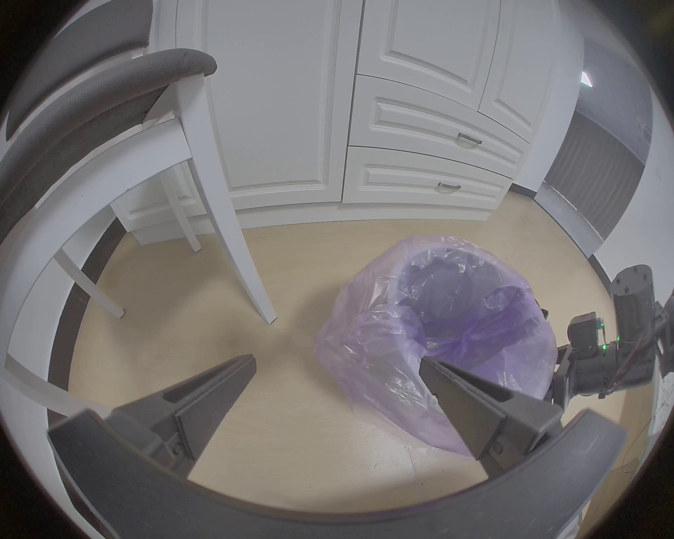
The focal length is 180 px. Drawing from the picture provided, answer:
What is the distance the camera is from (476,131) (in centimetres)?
39.5

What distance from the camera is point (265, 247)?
0.529 meters

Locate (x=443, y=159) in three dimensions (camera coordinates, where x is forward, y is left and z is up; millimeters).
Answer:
(478, -342, 355)

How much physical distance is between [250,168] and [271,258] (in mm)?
254

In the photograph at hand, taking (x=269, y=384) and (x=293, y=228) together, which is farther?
(x=293, y=228)

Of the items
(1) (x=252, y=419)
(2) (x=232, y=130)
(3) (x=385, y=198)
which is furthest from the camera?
(3) (x=385, y=198)

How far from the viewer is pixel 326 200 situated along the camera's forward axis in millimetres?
547

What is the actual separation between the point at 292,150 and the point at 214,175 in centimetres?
34.1

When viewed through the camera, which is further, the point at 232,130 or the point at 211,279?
the point at 211,279

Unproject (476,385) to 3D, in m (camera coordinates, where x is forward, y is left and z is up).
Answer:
(0.055, -0.057, -0.047)

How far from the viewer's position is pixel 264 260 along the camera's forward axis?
0.499 meters

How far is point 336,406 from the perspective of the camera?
0.946 feet

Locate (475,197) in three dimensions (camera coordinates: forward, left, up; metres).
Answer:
(0.618, -0.581, 0.306)

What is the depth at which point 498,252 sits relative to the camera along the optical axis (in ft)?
2.028

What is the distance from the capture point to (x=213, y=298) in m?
0.405

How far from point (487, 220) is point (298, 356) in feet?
3.532

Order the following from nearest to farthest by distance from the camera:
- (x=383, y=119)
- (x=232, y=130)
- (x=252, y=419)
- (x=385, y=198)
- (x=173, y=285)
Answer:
(x=252, y=419) < (x=232, y=130) < (x=383, y=119) < (x=173, y=285) < (x=385, y=198)

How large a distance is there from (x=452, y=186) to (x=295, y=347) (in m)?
0.715

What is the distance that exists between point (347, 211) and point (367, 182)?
0.405ft

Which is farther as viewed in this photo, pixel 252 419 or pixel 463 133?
pixel 463 133

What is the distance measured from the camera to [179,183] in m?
0.382

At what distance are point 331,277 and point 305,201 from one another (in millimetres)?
252

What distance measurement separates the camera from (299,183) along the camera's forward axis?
487 millimetres
